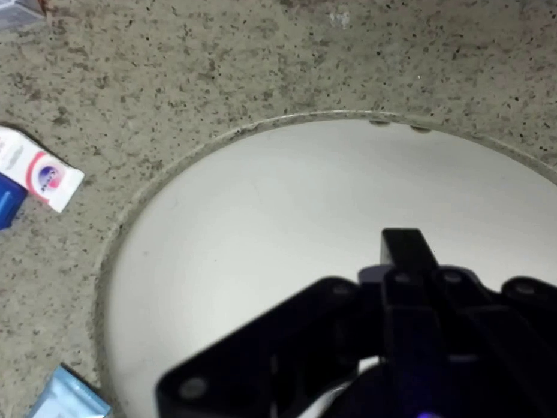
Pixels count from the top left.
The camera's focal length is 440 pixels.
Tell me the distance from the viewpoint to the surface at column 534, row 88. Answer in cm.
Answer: 28.2 cm.
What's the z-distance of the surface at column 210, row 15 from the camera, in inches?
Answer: 12.9 in.
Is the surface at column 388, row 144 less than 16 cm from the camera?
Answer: Nope.
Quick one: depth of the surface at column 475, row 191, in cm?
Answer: 29.8 cm.
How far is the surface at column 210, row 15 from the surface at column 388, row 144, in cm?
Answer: 16.1 cm.
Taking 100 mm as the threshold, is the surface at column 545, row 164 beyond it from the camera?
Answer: Yep.
